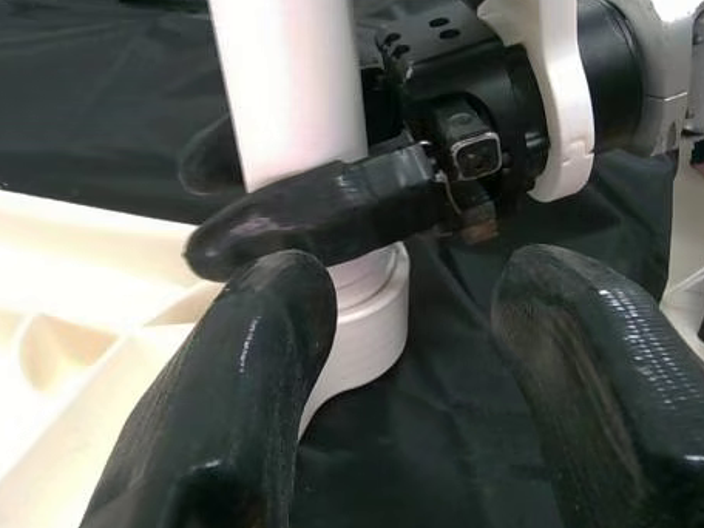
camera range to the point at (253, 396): 6 cm
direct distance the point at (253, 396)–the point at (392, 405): 12 cm
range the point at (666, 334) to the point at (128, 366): 14 cm
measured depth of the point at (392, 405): 17 cm
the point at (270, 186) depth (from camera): 15 cm
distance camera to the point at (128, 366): 17 cm
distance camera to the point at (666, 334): 7 cm
